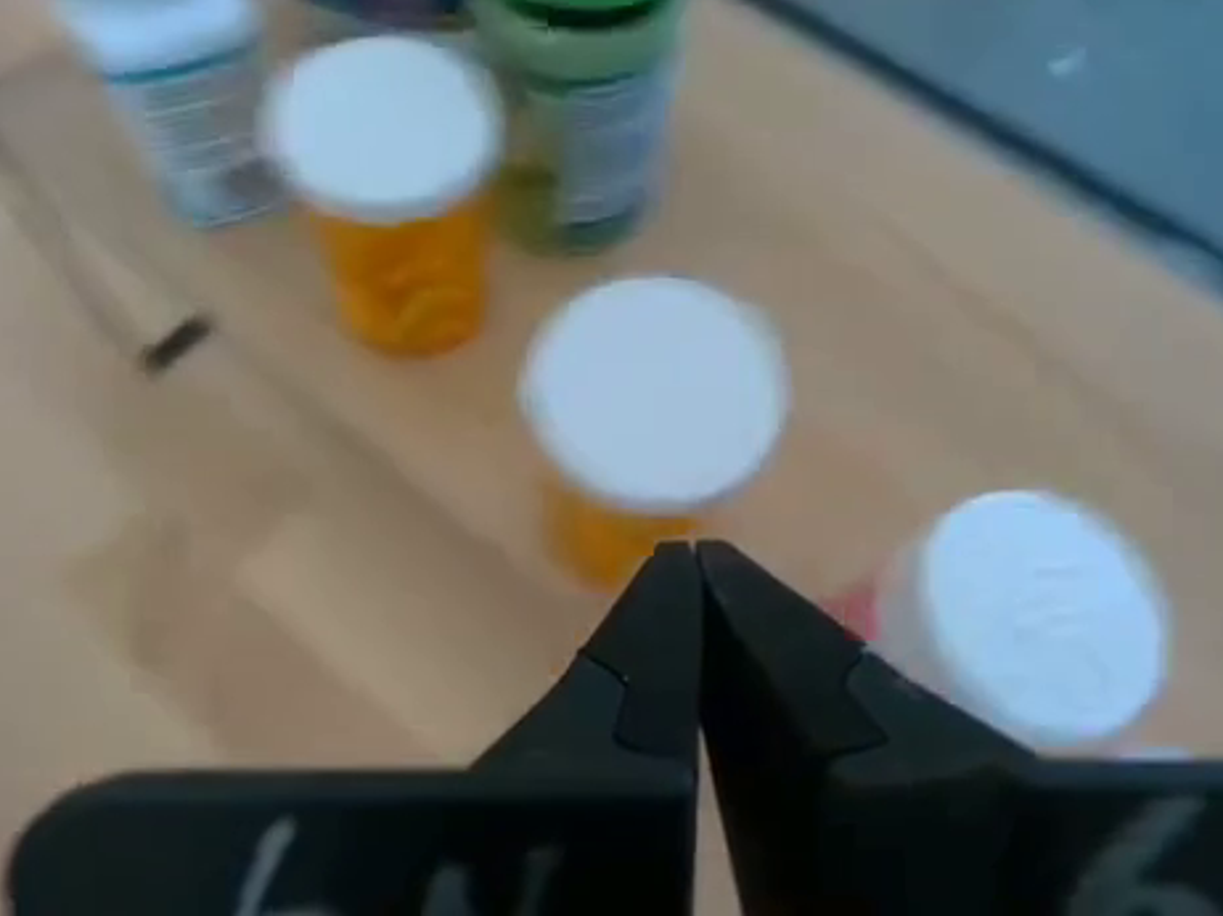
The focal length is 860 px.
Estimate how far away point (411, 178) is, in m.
0.166
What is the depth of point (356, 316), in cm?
21.3
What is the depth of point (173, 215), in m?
0.233
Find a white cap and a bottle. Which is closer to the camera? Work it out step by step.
White cap: at (655, 374), depth ≈ 15.2 cm
Bottle: at (162, 17), depth ≈ 18.1 cm
Compare the depths: 15.2 < 18.1
Closer: white cap
